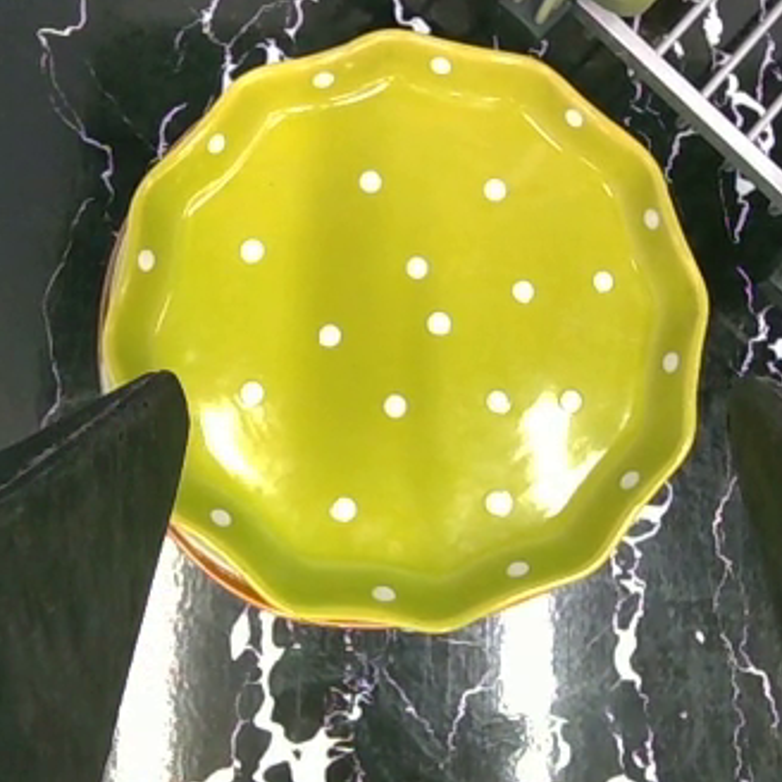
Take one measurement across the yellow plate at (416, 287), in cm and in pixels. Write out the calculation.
Actual size ≈ 19.1 cm
Edges: (295, 59), (514, 601)
Apparent size = √((514 - 295)² + (601 - 59)²) = 585 px
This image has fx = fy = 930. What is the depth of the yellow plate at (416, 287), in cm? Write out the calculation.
Depth = focal length × actual size / apparent size = 930 × 19.1 / 585 = 30.4 cm
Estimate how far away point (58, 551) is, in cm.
10.1
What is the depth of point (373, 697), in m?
0.345
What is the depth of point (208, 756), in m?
0.334
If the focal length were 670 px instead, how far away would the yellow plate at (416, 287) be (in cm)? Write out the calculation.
Depth = focal length × actual size / apparent size = 670 × 19.1 / 585 = 21.9 cm
